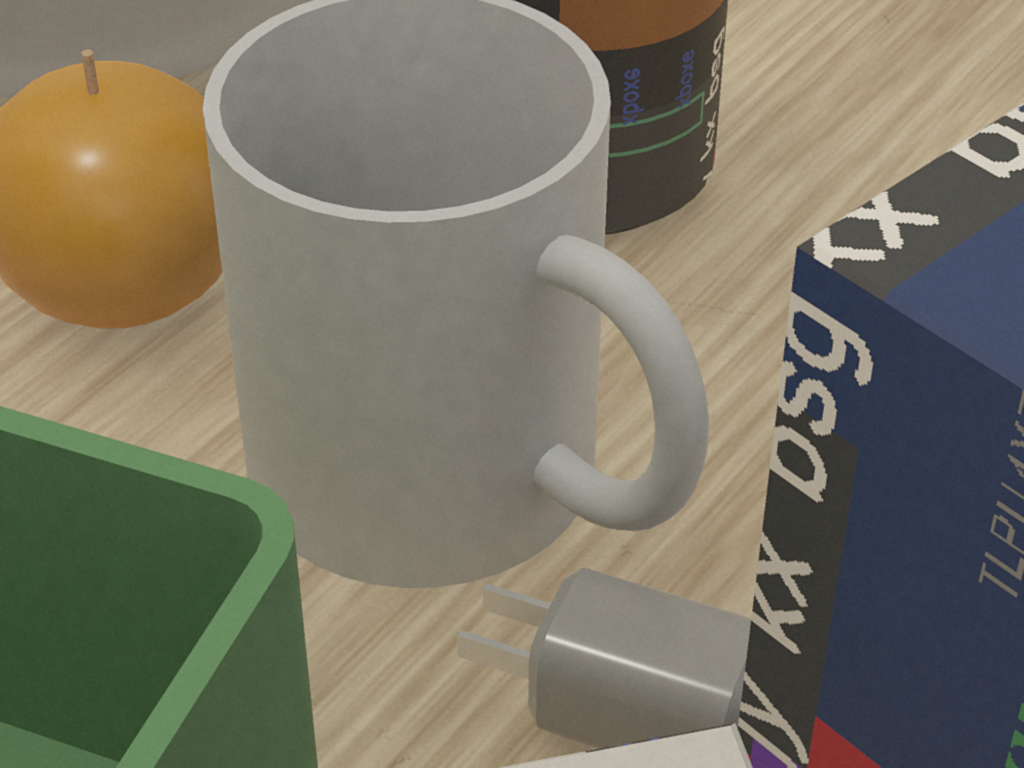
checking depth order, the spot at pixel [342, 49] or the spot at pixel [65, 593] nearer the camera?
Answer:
spot at pixel [65, 593]
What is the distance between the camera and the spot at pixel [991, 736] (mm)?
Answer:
230
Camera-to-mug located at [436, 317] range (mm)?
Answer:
381
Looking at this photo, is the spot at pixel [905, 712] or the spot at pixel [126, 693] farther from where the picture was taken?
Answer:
spot at pixel [126, 693]
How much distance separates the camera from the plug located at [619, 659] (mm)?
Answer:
382
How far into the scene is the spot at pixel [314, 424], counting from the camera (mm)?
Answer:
405
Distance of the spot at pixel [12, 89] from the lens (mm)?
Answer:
525
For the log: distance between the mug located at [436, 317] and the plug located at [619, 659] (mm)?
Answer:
70
